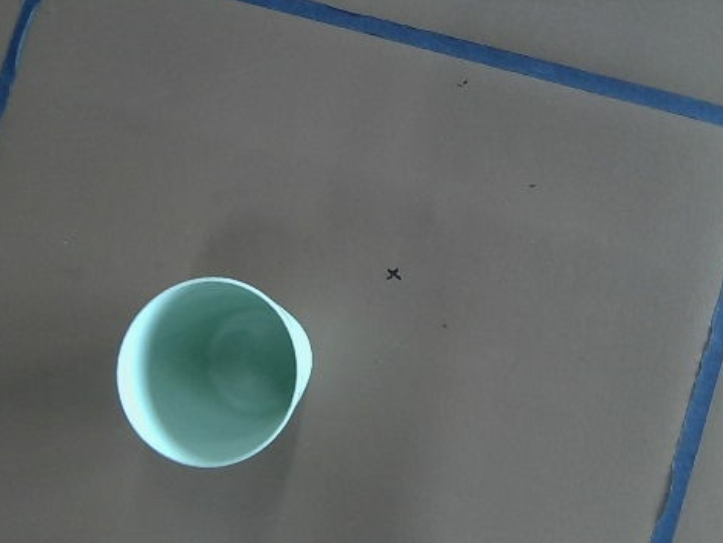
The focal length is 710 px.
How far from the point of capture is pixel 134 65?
1.278ft

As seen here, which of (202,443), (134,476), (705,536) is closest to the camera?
(202,443)

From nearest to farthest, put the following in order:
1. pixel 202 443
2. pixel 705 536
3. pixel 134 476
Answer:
pixel 202 443 → pixel 705 536 → pixel 134 476

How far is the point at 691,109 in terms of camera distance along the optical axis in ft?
1.167

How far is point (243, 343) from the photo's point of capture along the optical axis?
0.369m

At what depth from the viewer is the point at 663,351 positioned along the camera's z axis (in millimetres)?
350

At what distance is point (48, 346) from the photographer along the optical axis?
38.5 cm

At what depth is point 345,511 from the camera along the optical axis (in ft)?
1.191

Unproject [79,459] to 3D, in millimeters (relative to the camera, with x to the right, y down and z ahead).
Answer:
(-149, 99, 380)

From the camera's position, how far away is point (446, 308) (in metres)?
0.363

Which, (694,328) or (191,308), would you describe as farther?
(694,328)

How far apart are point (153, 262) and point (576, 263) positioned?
221 millimetres

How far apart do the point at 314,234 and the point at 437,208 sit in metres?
0.066

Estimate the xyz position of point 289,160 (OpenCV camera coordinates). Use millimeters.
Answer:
(-38, -58, 377)

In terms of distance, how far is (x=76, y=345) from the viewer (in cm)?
38.3

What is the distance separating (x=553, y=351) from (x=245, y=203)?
0.177m

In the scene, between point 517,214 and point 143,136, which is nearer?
point 517,214

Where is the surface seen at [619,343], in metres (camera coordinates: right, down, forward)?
(0.129, 0.036, 0.353)

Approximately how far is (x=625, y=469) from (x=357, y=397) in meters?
0.138

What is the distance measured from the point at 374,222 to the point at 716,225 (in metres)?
0.172

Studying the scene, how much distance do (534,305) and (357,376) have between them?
97 millimetres

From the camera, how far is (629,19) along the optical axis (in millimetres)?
362
